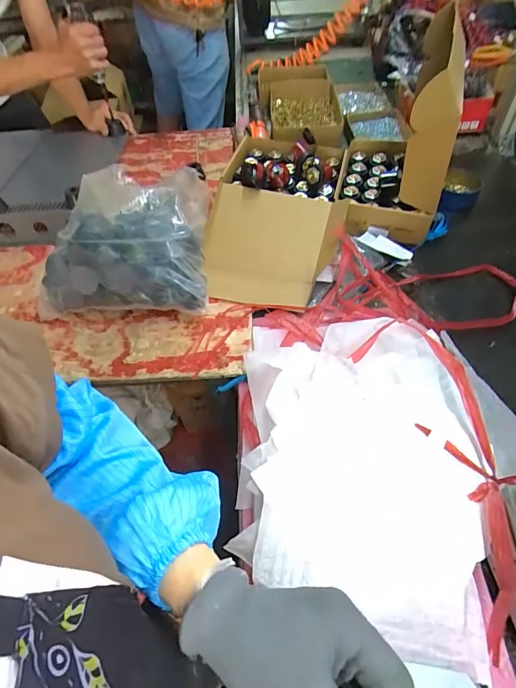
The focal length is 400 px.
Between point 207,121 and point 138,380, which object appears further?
point 207,121

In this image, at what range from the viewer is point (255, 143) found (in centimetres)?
98.4

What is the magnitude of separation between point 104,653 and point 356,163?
97.0 centimetres

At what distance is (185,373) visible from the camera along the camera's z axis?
66.1 cm

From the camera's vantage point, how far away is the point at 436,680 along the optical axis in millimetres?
362

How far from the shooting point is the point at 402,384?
56.1 centimetres

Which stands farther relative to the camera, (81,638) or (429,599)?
(429,599)

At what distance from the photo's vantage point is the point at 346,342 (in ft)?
1.976

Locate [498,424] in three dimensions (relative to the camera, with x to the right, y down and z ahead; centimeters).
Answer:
(31.1, 10.4, 51.9)

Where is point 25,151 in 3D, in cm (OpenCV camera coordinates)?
(-74.8, -62.0, 129.3)

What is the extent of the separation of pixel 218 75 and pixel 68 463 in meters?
1.655

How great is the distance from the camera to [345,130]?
3.308 feet

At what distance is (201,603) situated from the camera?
244 millimetres

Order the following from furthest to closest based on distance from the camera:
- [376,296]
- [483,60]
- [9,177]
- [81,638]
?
[9,177] → [483,60] → [376,296] → [81,638]

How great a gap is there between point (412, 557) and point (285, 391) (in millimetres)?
240

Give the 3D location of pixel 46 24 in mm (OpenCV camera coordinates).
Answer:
(-701, -1060, 1331)

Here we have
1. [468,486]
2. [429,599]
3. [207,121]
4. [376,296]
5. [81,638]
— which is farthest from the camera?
[207,121]

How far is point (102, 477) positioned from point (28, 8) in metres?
1.732

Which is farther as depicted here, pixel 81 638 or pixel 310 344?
pixel 310 344

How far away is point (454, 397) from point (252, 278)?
0.427 meters

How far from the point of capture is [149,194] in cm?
69.2

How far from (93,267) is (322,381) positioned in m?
0.418

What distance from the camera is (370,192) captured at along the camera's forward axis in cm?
84.8
